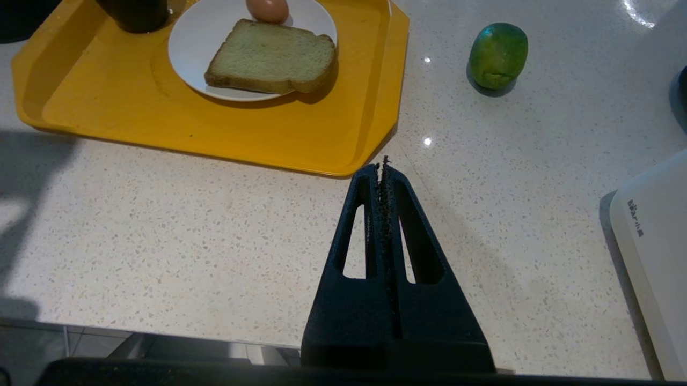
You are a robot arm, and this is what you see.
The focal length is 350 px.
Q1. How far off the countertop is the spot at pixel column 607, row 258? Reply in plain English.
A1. Relative to the countertop, the height of the spot at pixel column 607, row 258 is 0.000 m.

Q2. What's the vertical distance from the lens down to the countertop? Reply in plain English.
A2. The camera is 0.312 m above the countertop.

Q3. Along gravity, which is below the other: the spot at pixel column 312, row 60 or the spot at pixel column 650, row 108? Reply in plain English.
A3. The one that's lower is the spot at pixel column 650, row 108.

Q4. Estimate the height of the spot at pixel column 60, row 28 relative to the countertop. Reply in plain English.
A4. Measured up from the countertop, the spot at pixel column 60, row 28 is at 0.023 m.

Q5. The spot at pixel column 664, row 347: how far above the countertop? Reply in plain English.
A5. Relative to the countertop, the height of the spot at pixel column 664, row 347 is 0.024 m.

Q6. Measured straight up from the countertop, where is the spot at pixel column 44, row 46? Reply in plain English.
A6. Measured up from the countertop, the spot at pixel column 44, row 46 is at 0.023 m.

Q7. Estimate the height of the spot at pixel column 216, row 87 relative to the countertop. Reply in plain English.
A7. The spot at pixel column 216, row 87 is 0.016 m above the countertop.

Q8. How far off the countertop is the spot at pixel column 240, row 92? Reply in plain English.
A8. The spot at pixel column 240, row 92 is 0.016 m above the countertop.

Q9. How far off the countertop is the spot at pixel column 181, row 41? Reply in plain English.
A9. Measured up from the countertop, the spot at pixel column 181, row 41 is at 0.024 m.

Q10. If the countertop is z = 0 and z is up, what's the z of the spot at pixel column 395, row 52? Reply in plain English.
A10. Relative to the countertop, the height of the spot at pixel column 395, row 52 is 0.027 m.

